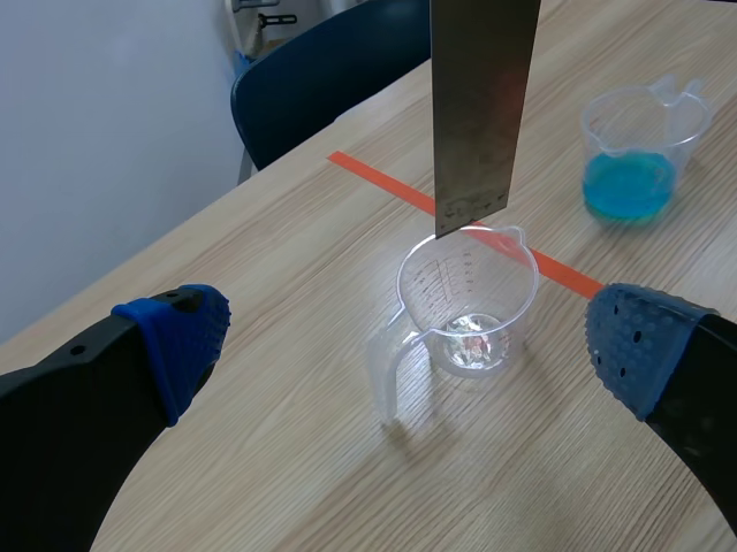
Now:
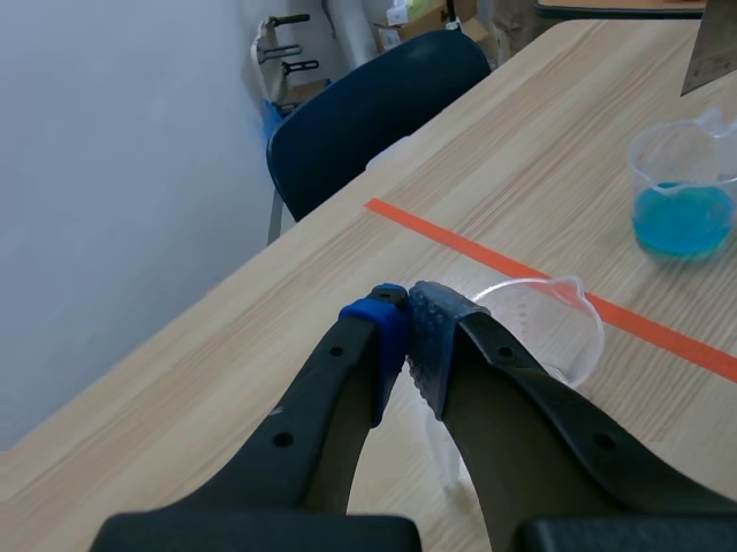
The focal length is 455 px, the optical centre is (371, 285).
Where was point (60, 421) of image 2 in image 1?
[2, 357]
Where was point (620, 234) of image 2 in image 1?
[571, 196]
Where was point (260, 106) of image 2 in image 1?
[232, 56]
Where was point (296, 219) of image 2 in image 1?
[259, 167]
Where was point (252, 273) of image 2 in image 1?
[210, 218]
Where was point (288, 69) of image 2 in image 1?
[264, 22]
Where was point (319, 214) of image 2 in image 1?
[282, 164]
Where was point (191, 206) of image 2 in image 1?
[154, 155]
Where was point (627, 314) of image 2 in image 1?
[568, 271]
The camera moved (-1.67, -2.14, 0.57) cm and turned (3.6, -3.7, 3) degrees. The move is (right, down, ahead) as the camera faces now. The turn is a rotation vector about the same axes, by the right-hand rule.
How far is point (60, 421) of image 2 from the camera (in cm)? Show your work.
Same point in image 1: (2, 357)
Lens distortion: small
With the camera's turn undone = (2, 357) rotated by (-3.6, 3.7, -3) degrees = (49, 400)
Parallax in y = 400 − 421 = -21 px
Pixels from centre = 400 − 285 = 115 px
Depth = (focal length × move down − pixels from centre × move ahead) ÷ parallax = (455 × (-2.14) − 115 × 0.57) ÷ (-21) = (-973.7 − 65.55) ÷ (-21) = -1039.25 ÷ (-21) = 49.5 cm
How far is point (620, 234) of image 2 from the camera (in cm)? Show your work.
Same point in image 1: (571, 196)
Lens distortion: small
With the camera's turn undone = (571, 196) rotated by (-3.6, 3.7, -3) degrees = (600, 212)
Parallax in y = 212 − 234 = -22 px
Pixels from centre = 212 − 285 = -73 px
Depth = (focal length × move down − pixels from centre × move ahead) ÷ parallax = (455 × (-2.14) − (-73) × 0.57) ÷ (-22) = (-973.7 − (-41.61)) ÷ (-22) = -932.09 ÷ (-22) = 42.4 cm
